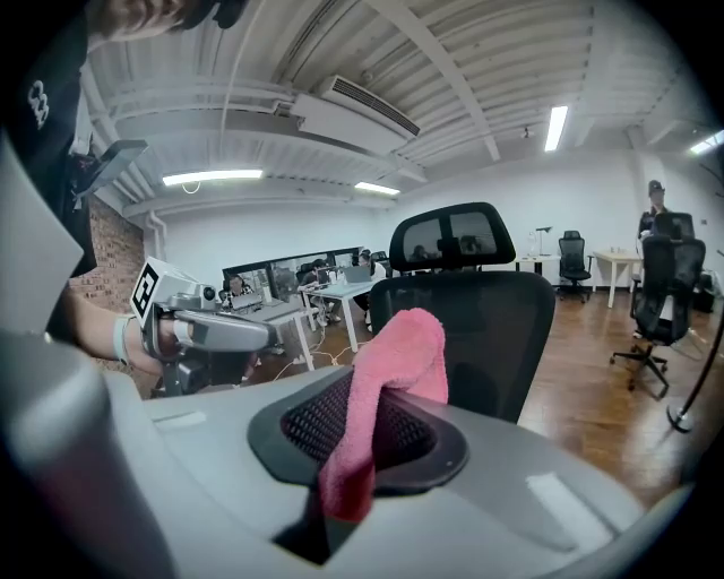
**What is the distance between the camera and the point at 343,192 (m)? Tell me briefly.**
Approximately 3.52 m.

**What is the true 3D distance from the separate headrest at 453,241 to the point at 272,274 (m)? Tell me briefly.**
3.57 m or so.

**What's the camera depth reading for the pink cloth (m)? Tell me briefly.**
0.09 m or so.

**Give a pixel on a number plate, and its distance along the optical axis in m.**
This photo doesn't show any number plate.

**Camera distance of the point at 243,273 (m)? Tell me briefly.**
Looks like 2.90 m.

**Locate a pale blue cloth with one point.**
This image doesn't seem to have a pale blue cloth in it.

